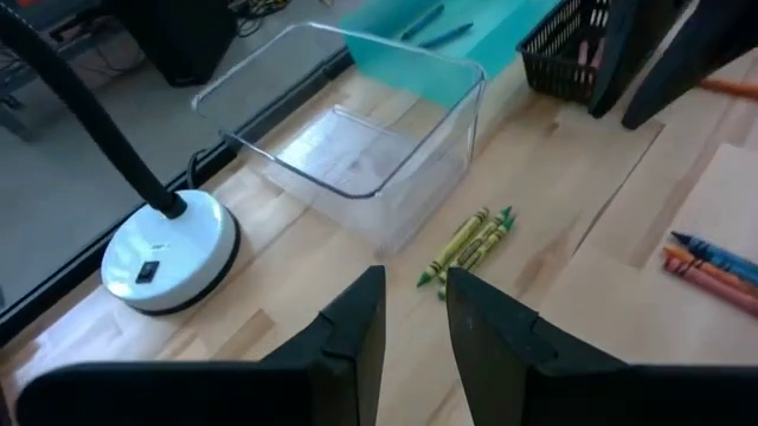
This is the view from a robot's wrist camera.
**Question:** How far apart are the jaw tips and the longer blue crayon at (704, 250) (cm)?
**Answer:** Approximately 27.5 cm.

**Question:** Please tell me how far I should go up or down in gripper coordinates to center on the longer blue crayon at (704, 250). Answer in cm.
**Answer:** 6.1 cm down.

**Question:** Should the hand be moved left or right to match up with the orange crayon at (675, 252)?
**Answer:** Right.

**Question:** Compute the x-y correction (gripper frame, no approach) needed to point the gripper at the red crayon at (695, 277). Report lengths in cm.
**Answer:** 20.7 cm right / 7.5 cm down.

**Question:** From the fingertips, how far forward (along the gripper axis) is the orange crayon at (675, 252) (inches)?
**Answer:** Approximately 6.1 in.

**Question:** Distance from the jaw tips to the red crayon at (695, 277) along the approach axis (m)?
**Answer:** Approximately 0.138 m.

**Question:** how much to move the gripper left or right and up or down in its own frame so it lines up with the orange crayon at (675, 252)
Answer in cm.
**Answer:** 20.3 cm right / 6.4 cm down.

